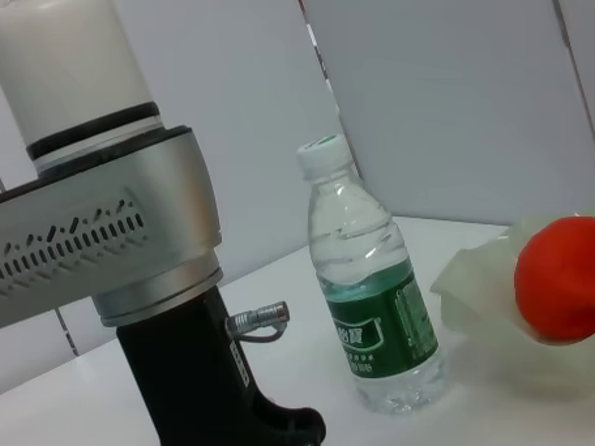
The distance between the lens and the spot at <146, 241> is 12.5 inches.
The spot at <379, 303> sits 18.9 inches from the camera.
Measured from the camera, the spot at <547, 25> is 25.0 inches away.
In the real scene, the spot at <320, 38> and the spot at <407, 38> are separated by 7.1 inches, point to point.
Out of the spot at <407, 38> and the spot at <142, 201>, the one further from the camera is the spot at <407, 38>.
